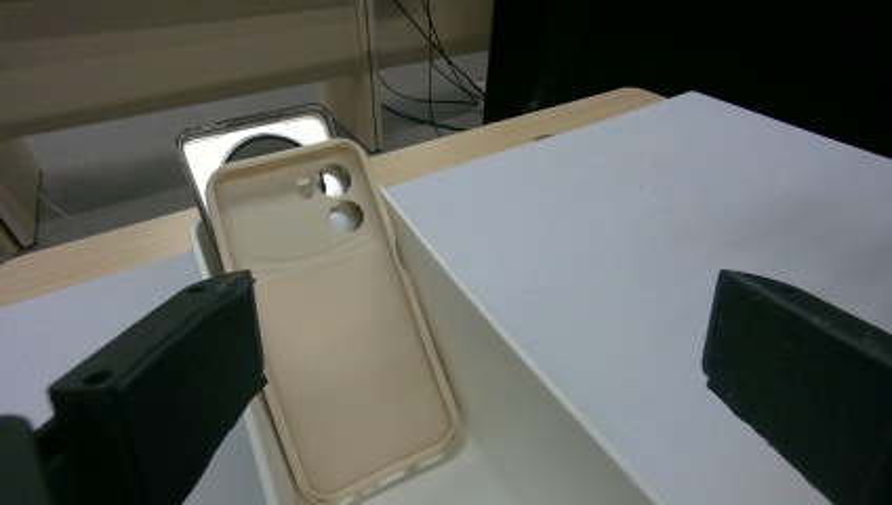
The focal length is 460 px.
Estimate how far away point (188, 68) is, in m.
1.384
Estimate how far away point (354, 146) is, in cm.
23.7
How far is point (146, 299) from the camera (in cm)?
31.6
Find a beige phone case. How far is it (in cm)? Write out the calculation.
Pixel: (358, 394)
Opposite edges: (272, 153), (386, 477)
Size in the image = √((386 − 272)² + (477 − 153)²) = 343 px
True size ≈ 16.8 cm
Depth = focal length × true size ÷ size in the image = 460 × 16.8 ÷ 343 = 22.5 cm
